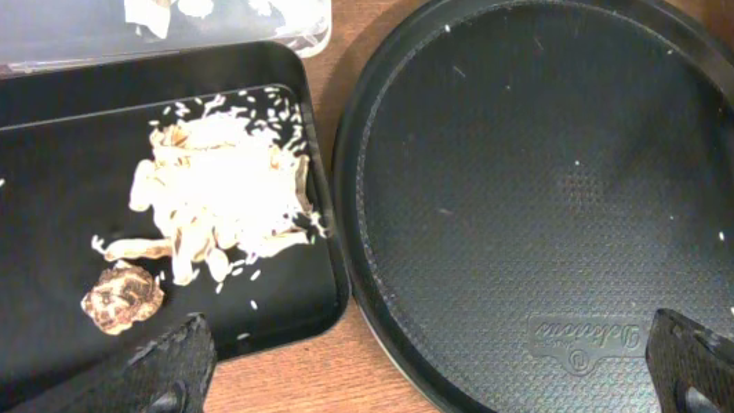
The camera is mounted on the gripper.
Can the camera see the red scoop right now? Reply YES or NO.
NO.
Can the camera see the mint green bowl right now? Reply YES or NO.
NO.
Point to a flat black tray. If it isn't there, say "not visible".
[73, 136]
